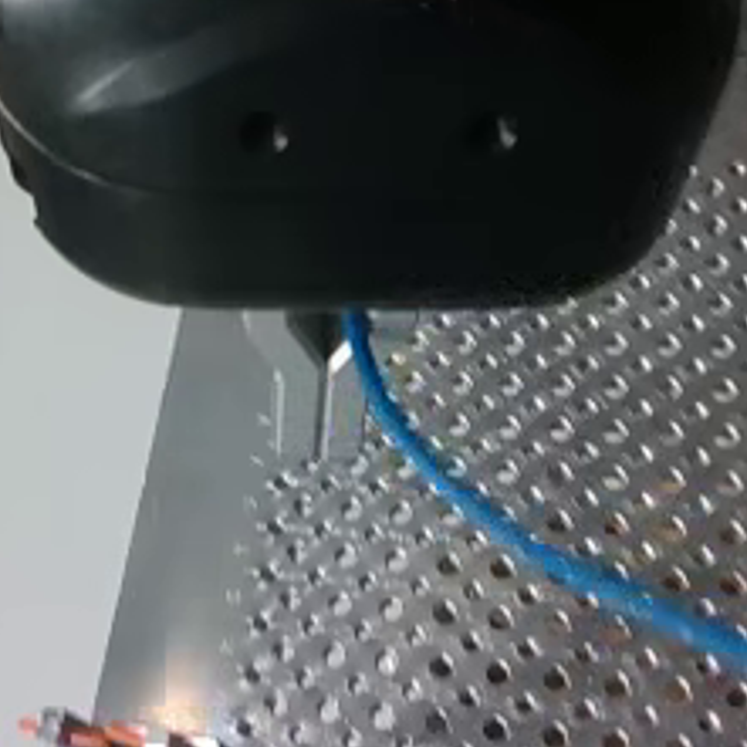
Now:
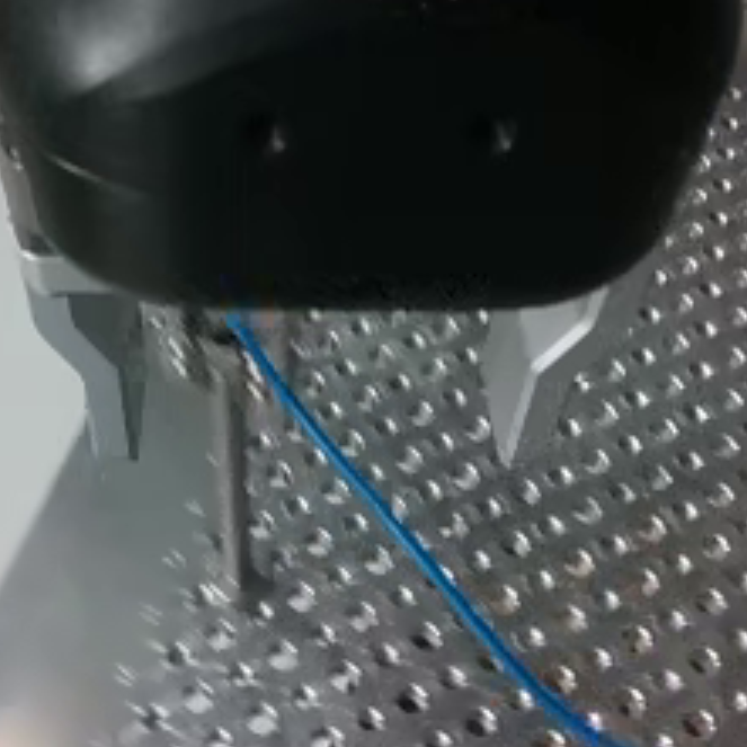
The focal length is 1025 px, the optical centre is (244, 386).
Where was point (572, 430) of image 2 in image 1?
[535, 596]
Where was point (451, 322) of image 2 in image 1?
[404, 506]
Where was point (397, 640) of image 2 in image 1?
out of view
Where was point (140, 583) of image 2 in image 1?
out of view
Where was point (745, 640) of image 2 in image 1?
out of view
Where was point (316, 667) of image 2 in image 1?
out of view
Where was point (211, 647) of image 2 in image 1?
out of view
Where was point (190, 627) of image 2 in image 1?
out of view
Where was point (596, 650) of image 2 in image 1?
out of view
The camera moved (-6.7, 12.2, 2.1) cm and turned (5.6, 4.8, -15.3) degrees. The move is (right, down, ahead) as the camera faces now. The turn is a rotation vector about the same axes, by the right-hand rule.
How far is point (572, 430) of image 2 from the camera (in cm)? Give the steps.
Same point in image 1: (535, 596)
Lens distortion: small
With the camera's turn undone = (535, 596) rotated by (-5.6, -4.8, 15.3) degrees = (373, 757)
Shift in y = 757 − 430 = 327 px
Pixels from centre = 757 − 386 = 371 px
Depth = (focal length × move down − pixels from centre × move ahead) ÷ shift = (1025 × 12.2 − 371 × 2.1) ÷ 327 = (12505 − 779.1) ÷ 327 = 11725.9 ÷ 327 = 35.9 cm
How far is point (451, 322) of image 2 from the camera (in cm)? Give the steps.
Same point in image 1: (404, 506)
Lens distortion: small
With the camera's turn undone = (404, 506) rotated by (-5.6, -4.8, 15.3) degrees = (269, 634)
Shift in y = 634 − 322 = 312 px
Pixels from centre = 634 − 386 = 248 px
Depth = (focal length × move down − pixels from centre × move ahead) ÷ shift = (1025 × 12.2 − 248 × 2.1) ÷ 312 = (12505 − 520.8) ÷ 312 = 11984.2 ÷ 312 = 38.4 cm
